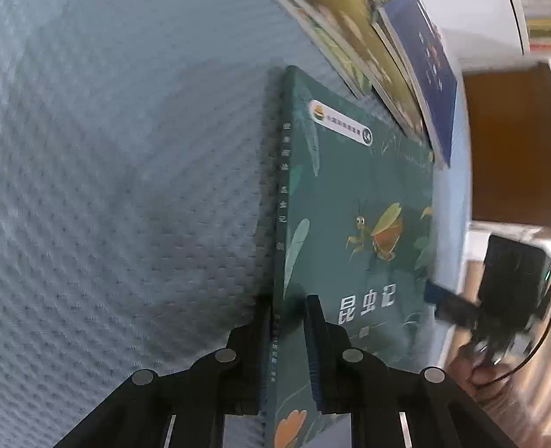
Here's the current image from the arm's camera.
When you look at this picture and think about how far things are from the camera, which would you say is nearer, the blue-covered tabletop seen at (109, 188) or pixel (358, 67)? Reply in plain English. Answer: Looking at the blue-covered tabletop seen at (109, 188) and pixel (358, 67), the camera sits closer to the blue-covered tabletop seen at (109, 188).
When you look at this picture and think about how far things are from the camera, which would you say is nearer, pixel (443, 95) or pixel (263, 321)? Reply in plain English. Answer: Looking at pixel (443, 95) and pixel (263, 321), the camera sits closer to pixel (263, 321).
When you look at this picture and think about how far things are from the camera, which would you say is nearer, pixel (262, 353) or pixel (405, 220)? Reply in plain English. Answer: Looking at pixel (262, 353) and pixel (405, 220), the camera sits closer to pixel (262, 353).
